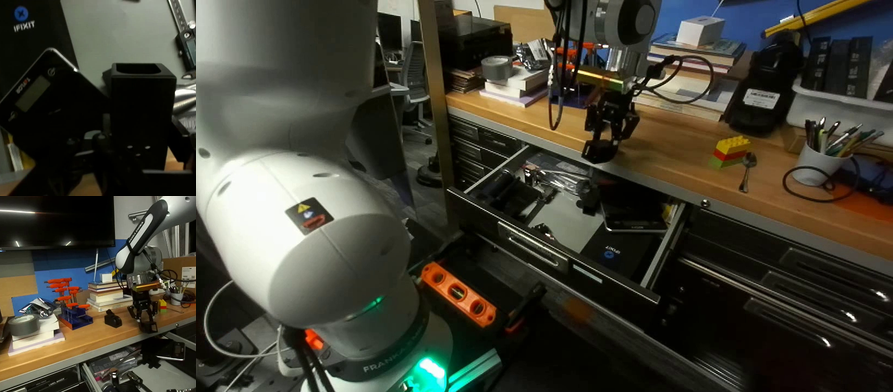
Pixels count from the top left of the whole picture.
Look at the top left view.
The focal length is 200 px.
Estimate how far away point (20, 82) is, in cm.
30.7
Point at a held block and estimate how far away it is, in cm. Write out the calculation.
Pixel: (142, 108)
Opposite edges: (111, 111), (171, 118)
Span in the image = √((171 - 111)² + (118 - 111)²) = 60 px
Real span ≈ 4.4 cm
Distance = focal length · real span / span in the image = 200 · 4.4 / 60 = 14.7 cm
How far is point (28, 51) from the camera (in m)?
0.31
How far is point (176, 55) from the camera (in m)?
0.33
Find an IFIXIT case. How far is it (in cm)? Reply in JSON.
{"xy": [30, 40], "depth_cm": 31.2}
